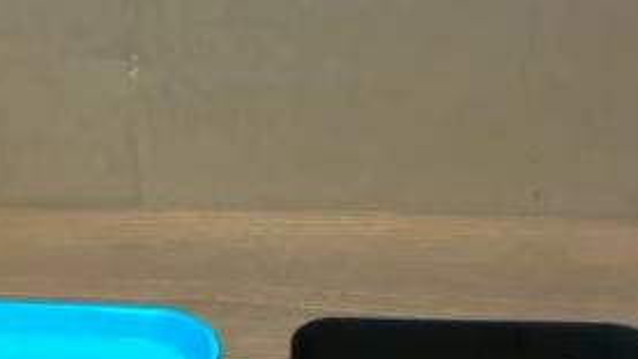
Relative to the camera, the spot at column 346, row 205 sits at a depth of 648 mm.
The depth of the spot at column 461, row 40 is 600 mm.
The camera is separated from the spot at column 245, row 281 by 523 mm.
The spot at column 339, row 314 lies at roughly 486 mm from the camera.
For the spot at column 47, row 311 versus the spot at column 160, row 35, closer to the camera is the spot at column 47, row 311.
